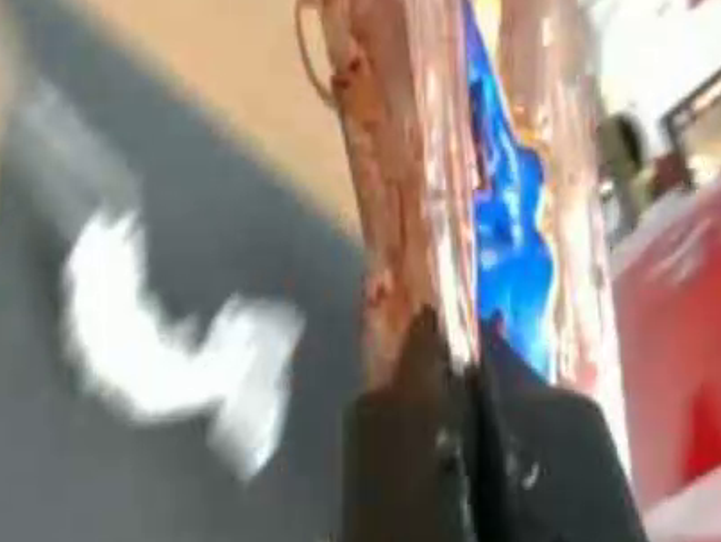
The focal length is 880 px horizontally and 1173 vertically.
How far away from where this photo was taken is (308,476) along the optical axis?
0.44 metres

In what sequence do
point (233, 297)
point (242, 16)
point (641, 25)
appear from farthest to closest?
1. point (641, 25)
2. point (242, 16)
3. point (233, 297)

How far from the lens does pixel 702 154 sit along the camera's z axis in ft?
5.03

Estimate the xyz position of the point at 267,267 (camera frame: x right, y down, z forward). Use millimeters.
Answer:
(-53, -1, 501)

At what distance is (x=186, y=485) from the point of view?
1.181 ft

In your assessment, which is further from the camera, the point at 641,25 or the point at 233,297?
the point at 641,25

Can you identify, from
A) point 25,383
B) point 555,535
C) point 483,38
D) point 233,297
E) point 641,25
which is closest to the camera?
point 555,535

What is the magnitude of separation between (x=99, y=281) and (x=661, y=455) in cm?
22.7

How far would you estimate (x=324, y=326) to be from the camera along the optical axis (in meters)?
0.52

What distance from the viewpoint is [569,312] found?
15.4 cm

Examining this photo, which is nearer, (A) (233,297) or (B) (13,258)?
(B) (13,258)

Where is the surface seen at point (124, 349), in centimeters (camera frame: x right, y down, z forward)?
(-9.3, 2.3, 34.3)

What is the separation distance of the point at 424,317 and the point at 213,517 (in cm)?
25.4

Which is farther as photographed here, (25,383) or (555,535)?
(25,383)

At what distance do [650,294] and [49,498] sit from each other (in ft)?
0.80

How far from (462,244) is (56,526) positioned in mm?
214

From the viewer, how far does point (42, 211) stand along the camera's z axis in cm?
35.5

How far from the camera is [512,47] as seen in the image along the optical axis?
14.9 cm

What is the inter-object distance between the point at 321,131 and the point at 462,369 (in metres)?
0.53

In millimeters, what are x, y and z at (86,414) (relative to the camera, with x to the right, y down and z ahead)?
(-103, 41, 328)

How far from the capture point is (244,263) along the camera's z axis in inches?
19.03

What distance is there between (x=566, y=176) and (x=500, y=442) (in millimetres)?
52

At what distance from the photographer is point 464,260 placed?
134mm
